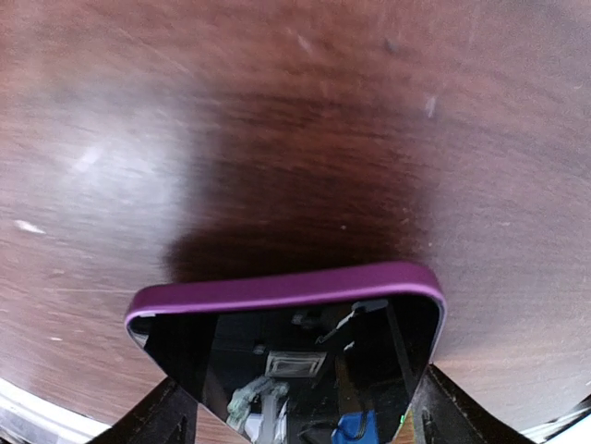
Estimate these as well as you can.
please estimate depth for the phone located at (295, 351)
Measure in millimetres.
68 millimetres

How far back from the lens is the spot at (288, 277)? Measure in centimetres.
6.2 centimetres

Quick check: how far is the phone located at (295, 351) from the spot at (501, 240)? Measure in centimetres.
5.8 centimetres

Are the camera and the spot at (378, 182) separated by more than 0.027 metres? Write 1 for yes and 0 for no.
1

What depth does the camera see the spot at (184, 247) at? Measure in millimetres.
70 millimetres

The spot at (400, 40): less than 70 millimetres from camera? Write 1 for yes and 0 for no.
1

